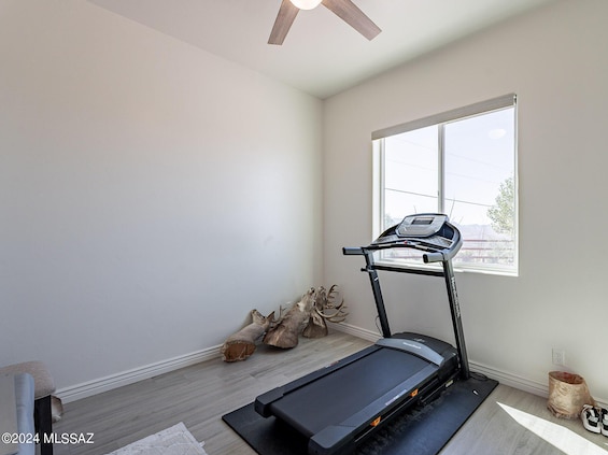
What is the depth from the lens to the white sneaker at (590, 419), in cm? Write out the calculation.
Opposite edges: (590, 404), (591, 432)
True span across the view ≈ 17.2 cm
Apparent span = √((591 - 590)² + (432 - 404)²) = 28 px
Focal length ≈ 310 px
Distance from the camera = focal length · true span / apparent span = 310 · 17.2 / 28 = 190.4 cm
